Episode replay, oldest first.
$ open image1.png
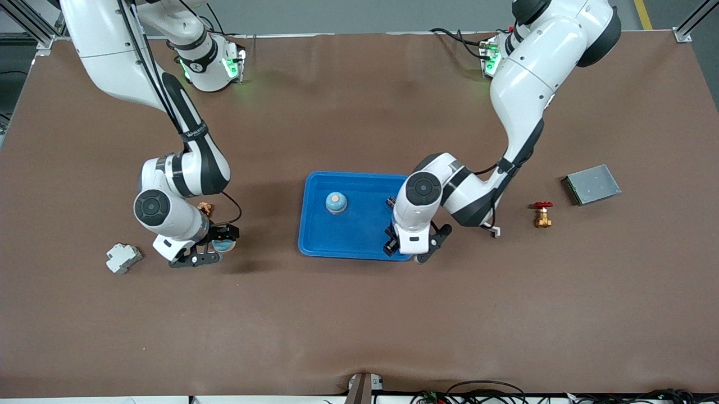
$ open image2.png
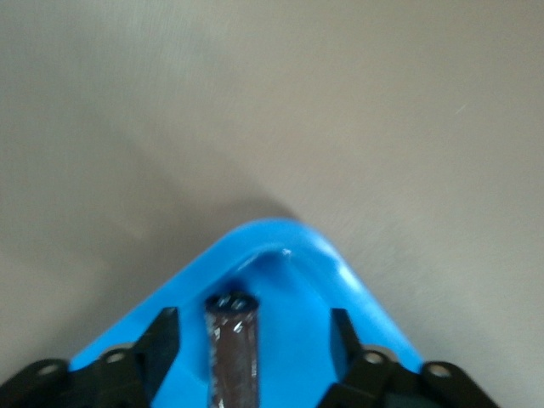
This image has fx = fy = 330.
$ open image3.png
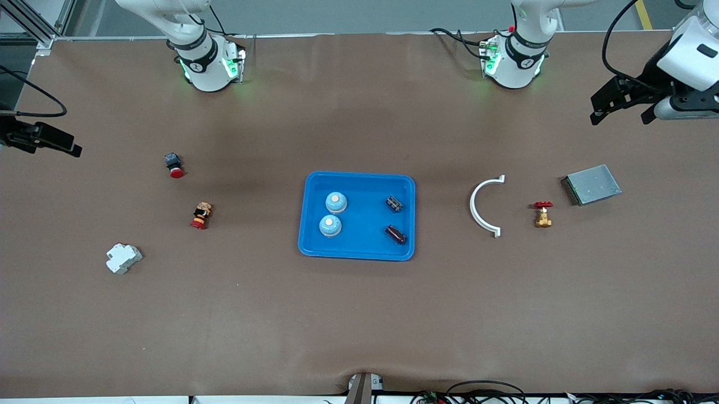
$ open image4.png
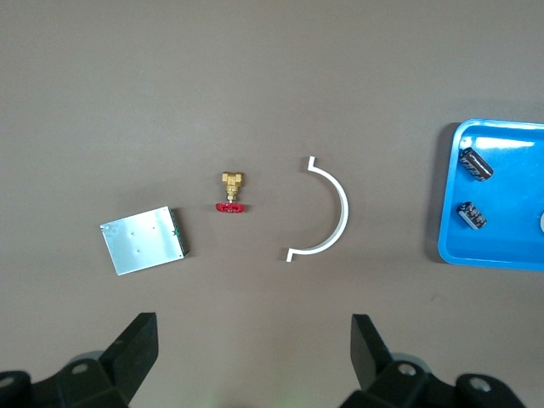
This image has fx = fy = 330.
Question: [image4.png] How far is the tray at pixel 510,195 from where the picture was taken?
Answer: approx. 0.614 meters

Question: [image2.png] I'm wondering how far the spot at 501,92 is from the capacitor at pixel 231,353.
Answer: approx. 0.200 meters

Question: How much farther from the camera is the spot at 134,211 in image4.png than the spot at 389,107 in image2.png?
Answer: 0.444 meters

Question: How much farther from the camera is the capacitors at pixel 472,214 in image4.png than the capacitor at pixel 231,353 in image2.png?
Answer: 0.428 meters

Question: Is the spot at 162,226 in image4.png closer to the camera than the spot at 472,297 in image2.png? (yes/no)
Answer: no

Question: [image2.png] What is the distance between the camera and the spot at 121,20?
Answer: approx. 0.163 meters

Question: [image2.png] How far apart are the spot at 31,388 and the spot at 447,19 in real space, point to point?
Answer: approx. 0.234 meters

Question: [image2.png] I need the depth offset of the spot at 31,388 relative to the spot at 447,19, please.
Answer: approx. -0.078 meters

